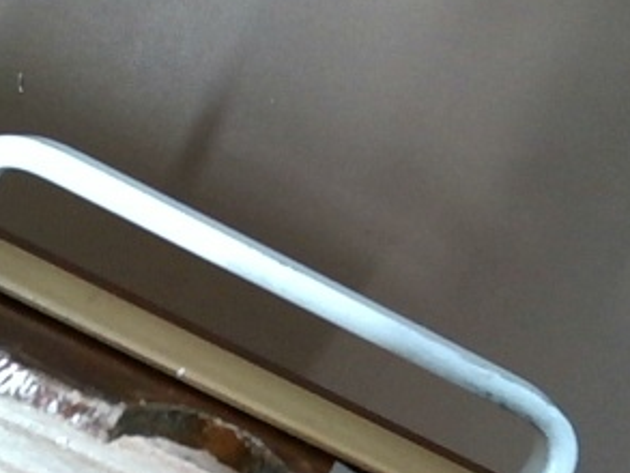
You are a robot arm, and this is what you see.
Tell me which of pixel (134, 471) and pixel (93, 398) is more distant from the lens. Answer in a sentence. -> Pixel (134, 471), it's more distant.
What's the depth to pixel (411, 261)? Tell me briefly. -> Roughly 13.2 inches from the viewpoint.
Please tell me the depth of pixel (134, 7) as seen from the camera. Tell me briefly. -> About 12.5 inches from the camera.
Tell me the distance between pixel (164, 368) and pixel (93, 398). Answer in a sentence. -> I'd say 1.1 inches.
How far away does pixel (345, 188) sit from the point where this was shot? Tell me briefly. -> Roughly 13.0 inches from the viewpoint.
